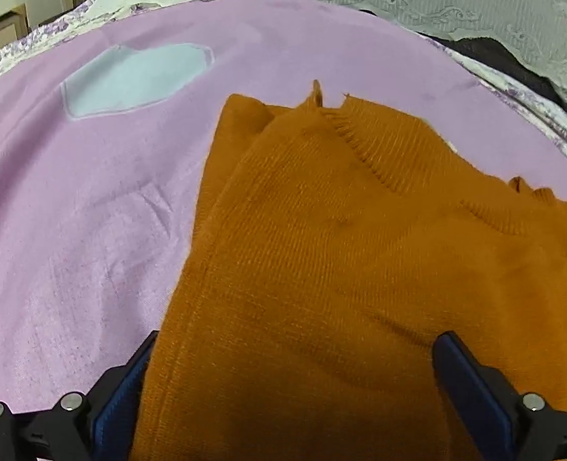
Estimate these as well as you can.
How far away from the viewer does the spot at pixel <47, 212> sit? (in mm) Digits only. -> 142
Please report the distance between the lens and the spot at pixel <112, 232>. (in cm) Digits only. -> 13.6
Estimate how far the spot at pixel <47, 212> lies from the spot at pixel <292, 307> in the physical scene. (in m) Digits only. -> 0.147
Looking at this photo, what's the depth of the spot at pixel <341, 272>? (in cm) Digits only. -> 11.5
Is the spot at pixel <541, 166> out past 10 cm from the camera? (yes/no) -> Yes.
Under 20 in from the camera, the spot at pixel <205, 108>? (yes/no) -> Yes.
